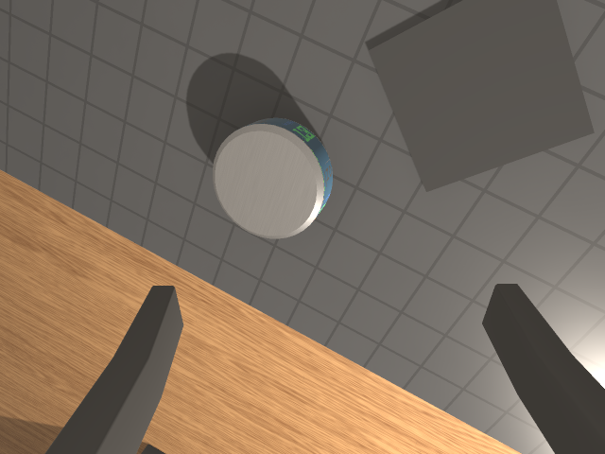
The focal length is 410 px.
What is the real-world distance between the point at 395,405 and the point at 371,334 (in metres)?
0.957

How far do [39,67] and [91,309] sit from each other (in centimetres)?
125.5

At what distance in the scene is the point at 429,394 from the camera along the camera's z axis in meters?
0.360

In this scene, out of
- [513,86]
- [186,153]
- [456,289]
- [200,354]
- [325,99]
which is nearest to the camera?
[513,86]

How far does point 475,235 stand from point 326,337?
6.19 inches

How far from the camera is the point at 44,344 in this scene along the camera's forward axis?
5.163 feet

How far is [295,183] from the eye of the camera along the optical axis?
0.920ft

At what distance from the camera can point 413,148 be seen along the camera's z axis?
10.98 inches

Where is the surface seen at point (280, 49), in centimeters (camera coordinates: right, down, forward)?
(-1.5, -12.3, 28.3)

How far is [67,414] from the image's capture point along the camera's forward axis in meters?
1.721

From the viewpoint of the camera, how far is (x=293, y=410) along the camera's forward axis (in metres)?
1.317

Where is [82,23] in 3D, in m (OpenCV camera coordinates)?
(-0.171, -0.159, 0.319)

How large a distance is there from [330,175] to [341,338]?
0.501ft

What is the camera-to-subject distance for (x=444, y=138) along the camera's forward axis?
0.889 feet

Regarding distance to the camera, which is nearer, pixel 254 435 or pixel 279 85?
pixel 279 85

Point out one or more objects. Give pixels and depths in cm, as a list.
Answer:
- tile (482,87): 25.3 cm
- can (272,177): 28.4 cm

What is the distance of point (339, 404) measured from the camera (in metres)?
1.247

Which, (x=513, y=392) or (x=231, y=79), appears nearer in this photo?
(x=231, y=79)
